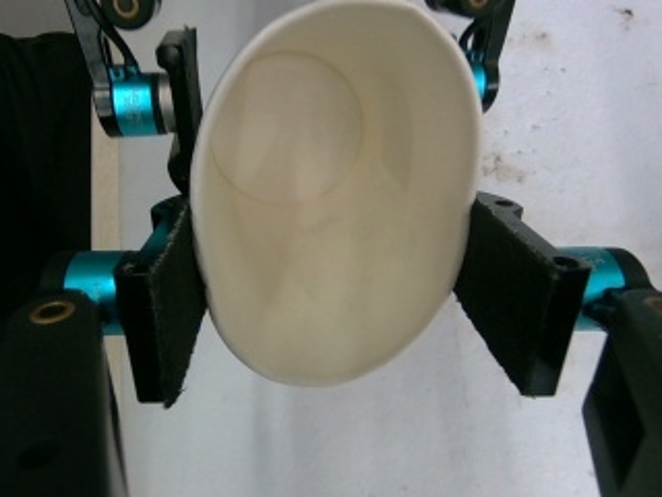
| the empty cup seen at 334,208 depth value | 0.124 m |
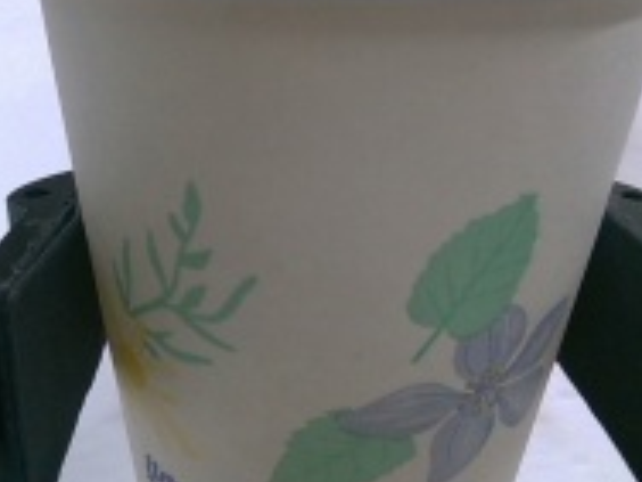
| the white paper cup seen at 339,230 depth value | 0.064 m |
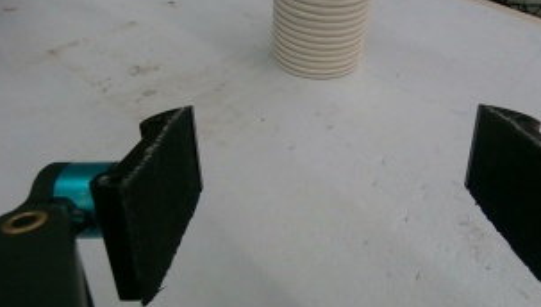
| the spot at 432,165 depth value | 0.230 m |
